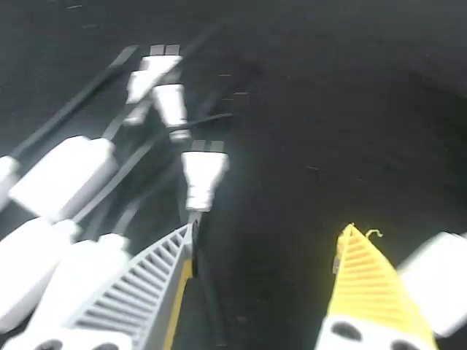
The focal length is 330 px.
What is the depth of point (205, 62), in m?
0.283
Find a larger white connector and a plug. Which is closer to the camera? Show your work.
Larger white connector: pixel (59, 185), depth ≈ 18.7 cm
Plug: pixel (205, 168), depth ≈ 21.1 cm
Depths: 18.7 < 21.1
Answer: larger white connector
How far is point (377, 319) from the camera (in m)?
0.075
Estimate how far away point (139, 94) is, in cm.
24.3
